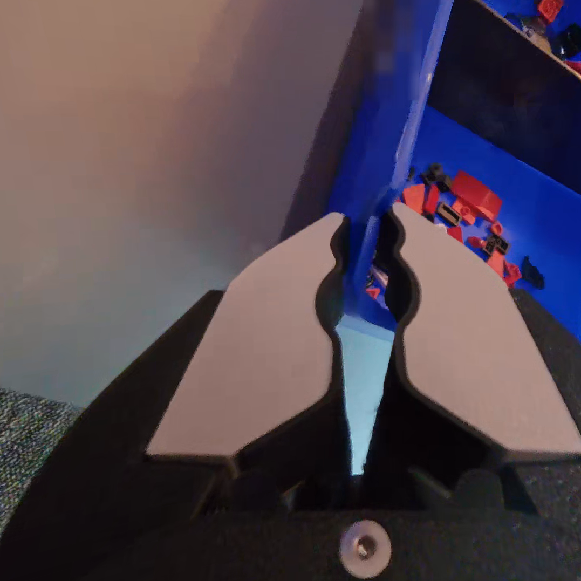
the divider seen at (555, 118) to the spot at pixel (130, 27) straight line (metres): 0.20
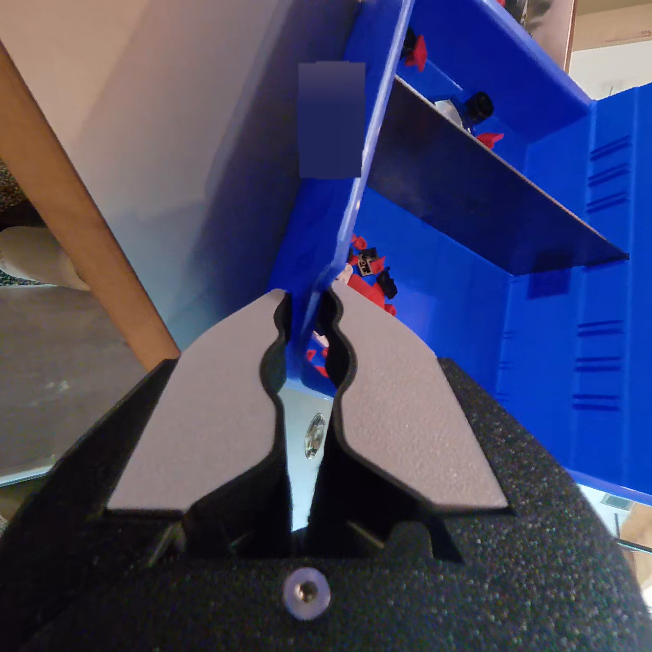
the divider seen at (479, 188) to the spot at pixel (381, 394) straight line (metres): 0.18
